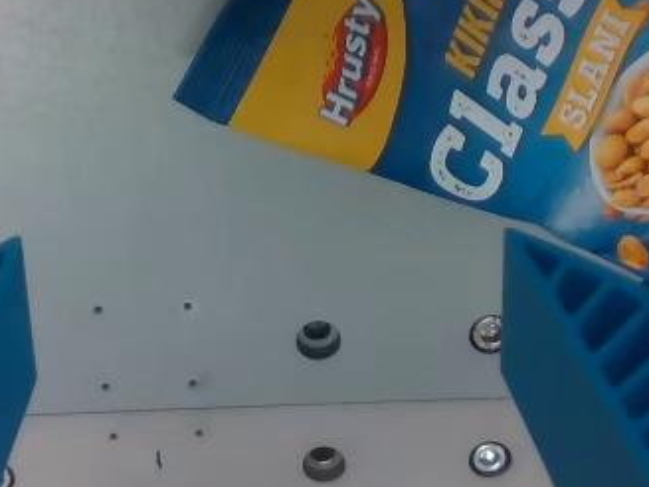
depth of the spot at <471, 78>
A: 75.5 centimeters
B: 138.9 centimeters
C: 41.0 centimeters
C
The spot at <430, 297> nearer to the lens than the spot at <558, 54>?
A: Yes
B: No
B
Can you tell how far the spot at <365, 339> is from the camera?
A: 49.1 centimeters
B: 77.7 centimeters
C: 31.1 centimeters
A
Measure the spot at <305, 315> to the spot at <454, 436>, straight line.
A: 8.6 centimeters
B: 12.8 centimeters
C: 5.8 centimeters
A
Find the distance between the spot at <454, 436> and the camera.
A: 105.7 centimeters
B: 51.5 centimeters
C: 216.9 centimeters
B
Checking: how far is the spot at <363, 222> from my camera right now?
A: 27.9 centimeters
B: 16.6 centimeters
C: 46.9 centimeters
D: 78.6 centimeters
C
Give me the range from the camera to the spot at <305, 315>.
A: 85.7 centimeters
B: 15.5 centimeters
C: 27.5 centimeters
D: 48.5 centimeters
D
